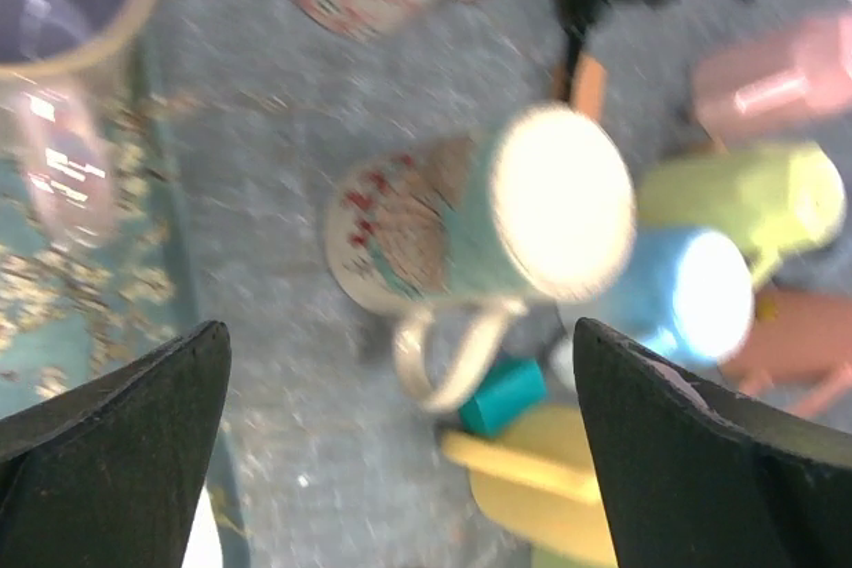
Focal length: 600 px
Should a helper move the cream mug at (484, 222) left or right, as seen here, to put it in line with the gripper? left
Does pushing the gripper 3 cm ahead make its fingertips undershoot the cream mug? yes
